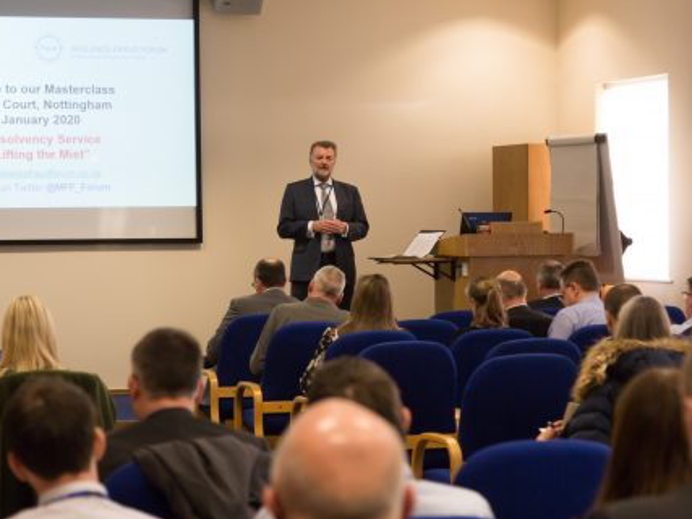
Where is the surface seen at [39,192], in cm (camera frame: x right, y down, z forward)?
(-246, -54, 1153)

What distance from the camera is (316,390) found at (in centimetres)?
325

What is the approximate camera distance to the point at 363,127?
40.7ft

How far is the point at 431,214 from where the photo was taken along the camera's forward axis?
12690 millimetres

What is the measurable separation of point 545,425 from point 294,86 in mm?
7145

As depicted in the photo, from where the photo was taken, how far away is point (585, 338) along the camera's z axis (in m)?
6.74

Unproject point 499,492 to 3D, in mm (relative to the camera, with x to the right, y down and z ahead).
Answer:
(369, 557, 3465)

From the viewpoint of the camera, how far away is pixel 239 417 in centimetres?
736

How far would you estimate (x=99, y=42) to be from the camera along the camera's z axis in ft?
38.0

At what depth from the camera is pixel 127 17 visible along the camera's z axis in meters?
11.6

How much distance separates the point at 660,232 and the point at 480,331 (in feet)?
17.4

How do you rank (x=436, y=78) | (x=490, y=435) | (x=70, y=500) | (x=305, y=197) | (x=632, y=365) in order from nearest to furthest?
(x=70, y=500) → (x=632, y=365) → (x=490, y=435) → (x=305, y=197) → (x=436, y=78)

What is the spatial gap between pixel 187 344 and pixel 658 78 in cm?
848

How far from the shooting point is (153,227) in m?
11.8

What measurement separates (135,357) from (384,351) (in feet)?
7.58

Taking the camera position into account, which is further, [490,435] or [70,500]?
[490,435]

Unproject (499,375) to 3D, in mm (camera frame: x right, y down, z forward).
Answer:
(572, 431, 5384)

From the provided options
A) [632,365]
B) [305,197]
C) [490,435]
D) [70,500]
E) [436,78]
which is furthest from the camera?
[436,78]

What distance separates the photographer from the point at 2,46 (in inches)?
447

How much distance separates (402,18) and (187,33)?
1.92m

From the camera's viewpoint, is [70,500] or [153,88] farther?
[153,88]

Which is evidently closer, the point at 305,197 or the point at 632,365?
the point at 632,365

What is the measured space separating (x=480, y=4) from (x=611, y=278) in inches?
114
